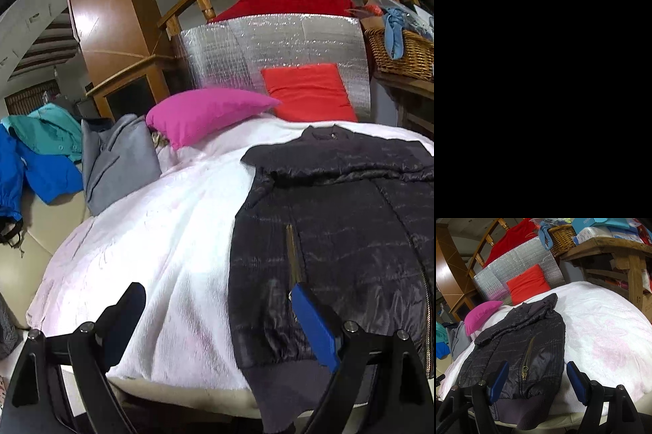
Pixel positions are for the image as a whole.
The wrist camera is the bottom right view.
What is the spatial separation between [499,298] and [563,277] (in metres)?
0.82

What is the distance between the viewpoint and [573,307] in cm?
40.6

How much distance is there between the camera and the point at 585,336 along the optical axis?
25.8 centimetres

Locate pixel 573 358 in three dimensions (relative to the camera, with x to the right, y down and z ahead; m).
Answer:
(0.069, 0.073, 0.218)

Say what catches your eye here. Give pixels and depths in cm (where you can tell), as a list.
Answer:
- wooden shelf (618, 249)
- brass pocket zipper (527, 359): 22.3 cm

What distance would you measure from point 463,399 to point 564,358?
0.21 m

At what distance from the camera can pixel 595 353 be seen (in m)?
0.20

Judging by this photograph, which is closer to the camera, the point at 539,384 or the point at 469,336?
the point at 539,384

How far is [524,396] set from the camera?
163 millimetres

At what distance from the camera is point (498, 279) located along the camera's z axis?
41.27 inches

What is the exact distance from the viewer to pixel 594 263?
0.84 metres

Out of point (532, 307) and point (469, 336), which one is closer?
point (532, 307)

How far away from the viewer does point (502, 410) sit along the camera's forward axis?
153 mm

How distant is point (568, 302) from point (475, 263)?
1.42m

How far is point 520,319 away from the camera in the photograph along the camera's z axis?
1.363 ft

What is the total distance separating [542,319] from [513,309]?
0.42 m

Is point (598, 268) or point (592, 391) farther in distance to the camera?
point (598, 268)

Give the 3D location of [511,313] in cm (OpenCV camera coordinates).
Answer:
(-22.1, -9.0, 66.8)
